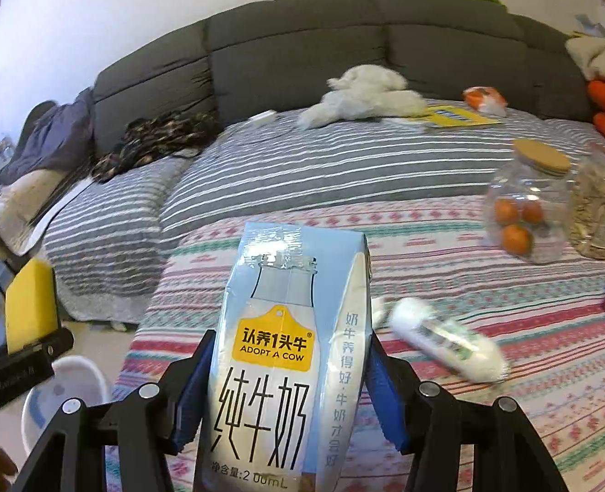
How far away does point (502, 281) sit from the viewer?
25.7 centimetres

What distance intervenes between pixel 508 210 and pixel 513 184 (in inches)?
1.33

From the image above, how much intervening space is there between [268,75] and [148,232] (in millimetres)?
613

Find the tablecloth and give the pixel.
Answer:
(547, 375)

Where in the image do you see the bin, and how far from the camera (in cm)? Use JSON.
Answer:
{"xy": [62, 391], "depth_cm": 27.4}

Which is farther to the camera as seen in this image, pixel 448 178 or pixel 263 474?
pixel 448 178

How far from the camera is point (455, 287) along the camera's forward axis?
269mm

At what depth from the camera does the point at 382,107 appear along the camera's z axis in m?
0.53

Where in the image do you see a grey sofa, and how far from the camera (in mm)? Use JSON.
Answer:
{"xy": [318, 54], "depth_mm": 727}

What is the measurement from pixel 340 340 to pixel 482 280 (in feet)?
0.83

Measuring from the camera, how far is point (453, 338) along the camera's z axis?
195 millimetres

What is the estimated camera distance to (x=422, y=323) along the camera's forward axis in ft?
0.70

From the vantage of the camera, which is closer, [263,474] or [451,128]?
[263,474]

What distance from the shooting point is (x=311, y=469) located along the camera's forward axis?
69 mm

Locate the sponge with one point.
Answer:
(31, 304)

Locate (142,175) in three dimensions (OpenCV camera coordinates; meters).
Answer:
(-0.376, -0.174, 0.577)

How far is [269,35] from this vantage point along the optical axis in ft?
2.39

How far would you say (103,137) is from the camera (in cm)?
81.9

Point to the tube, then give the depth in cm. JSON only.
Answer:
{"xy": [446, 338], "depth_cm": 19.7}

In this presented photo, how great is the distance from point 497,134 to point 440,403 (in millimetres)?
572

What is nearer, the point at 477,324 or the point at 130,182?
the point at 477,324

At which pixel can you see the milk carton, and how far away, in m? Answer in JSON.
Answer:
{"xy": [284, 375], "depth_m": 0.085}

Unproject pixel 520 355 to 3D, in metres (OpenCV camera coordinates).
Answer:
(0.202, 0.095, 0.187)
